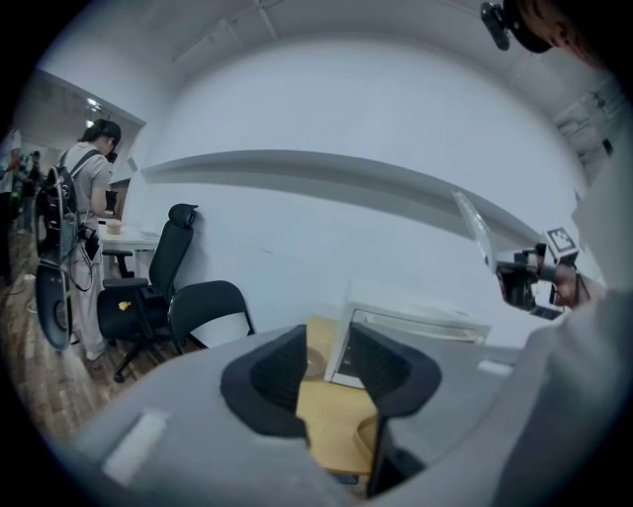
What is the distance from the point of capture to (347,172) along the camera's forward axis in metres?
0.731

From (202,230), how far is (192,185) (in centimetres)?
43.9

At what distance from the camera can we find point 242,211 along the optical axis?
84.6 centimetres

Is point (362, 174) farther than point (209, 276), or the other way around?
point (209, 276)

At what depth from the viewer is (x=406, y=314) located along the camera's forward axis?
305 mm

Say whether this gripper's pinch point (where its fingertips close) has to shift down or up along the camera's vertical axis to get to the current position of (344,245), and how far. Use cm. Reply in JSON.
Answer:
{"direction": "up", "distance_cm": 8.7}

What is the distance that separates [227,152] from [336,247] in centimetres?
84.7

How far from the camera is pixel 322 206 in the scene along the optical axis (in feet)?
2.514

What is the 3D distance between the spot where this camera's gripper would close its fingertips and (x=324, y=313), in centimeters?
70.3

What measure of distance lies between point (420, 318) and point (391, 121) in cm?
82.1

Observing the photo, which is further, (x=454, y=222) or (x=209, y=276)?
(x=209, y=276)

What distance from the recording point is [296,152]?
631 millimetres

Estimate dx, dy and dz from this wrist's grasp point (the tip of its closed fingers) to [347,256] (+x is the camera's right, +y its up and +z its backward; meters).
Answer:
(0.128, 0.027, -0.631)

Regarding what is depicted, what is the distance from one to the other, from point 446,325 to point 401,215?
566 mm

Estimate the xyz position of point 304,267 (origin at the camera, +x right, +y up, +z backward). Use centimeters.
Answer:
(-8.7, -8.5, -77.8)

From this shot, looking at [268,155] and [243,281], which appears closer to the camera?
[268,155]

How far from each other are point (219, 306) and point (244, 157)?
2.805 feet

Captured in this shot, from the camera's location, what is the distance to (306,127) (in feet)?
1.994

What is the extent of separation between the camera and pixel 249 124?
66.9 cm

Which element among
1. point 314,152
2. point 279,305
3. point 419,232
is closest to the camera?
point 314,152

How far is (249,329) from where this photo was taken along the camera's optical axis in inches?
32.44

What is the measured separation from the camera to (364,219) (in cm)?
73.1

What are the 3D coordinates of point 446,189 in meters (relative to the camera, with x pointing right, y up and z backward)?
(0.597, 0.295, -0.553)

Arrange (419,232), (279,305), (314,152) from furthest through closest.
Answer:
(279,305) > (419,232) > (314,152)

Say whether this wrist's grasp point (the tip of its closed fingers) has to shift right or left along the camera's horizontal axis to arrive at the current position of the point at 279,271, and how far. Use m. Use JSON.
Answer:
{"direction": "left", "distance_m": 0.235}

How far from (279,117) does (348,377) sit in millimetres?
1163

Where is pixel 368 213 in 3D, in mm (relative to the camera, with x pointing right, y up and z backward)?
(244, 196, -728)
